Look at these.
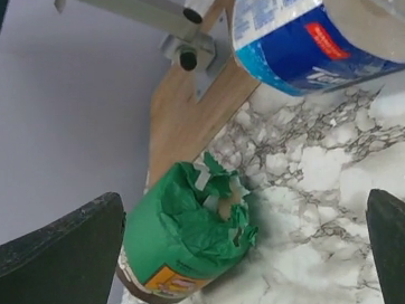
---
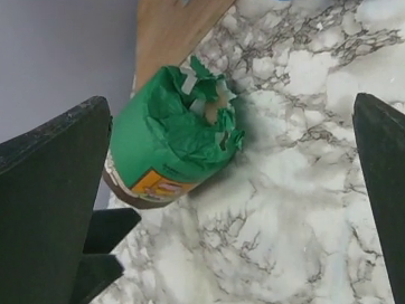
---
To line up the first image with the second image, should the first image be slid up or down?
up
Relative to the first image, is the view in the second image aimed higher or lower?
lower
